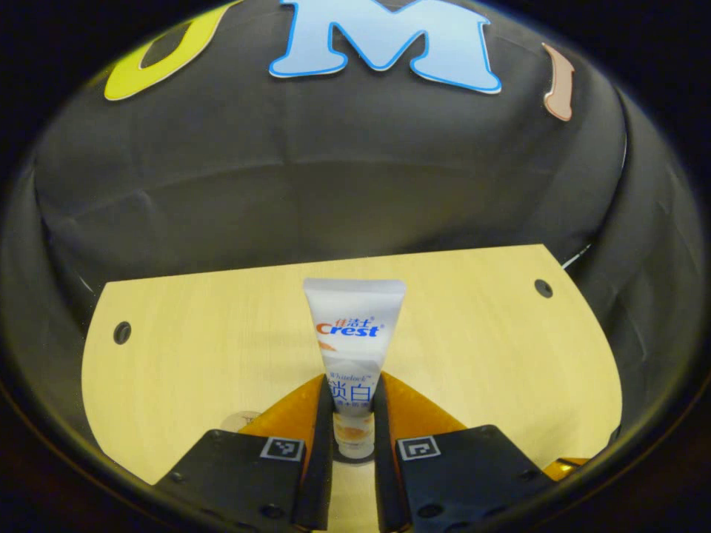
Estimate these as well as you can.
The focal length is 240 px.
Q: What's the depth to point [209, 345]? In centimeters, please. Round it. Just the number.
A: 26
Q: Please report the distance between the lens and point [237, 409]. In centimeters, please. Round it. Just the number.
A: 21
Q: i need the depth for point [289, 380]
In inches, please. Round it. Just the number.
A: 9
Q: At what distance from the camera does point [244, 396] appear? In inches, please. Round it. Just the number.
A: 9
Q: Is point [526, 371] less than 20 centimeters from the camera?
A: No
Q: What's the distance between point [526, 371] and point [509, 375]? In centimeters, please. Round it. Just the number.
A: 4
